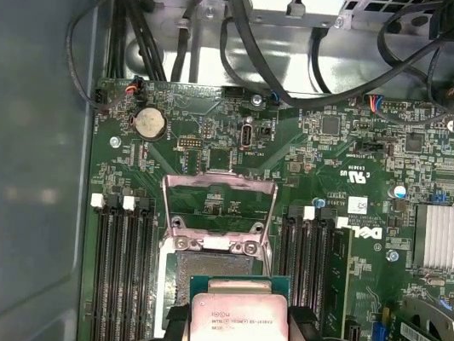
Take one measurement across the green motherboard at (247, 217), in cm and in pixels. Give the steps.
True span ≈ 22.9 cm
Endpoints: (87, 217), (421, 219)
Apparent span = sqrt((421 - 87)^2 + (219 - 217)^2) = 334 px
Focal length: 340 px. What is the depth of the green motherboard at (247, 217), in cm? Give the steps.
Distance = focal length * true span / apparent span = 340 * 22.9 / 334 = 23.3 cm
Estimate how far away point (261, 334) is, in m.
0.144
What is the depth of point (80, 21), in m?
0.206
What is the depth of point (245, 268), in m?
0.229
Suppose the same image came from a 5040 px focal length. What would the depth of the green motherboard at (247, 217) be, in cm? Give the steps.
Distance = focal length * true span / apparent span = 5040 * 22.9 / 334 = 345.6 cm
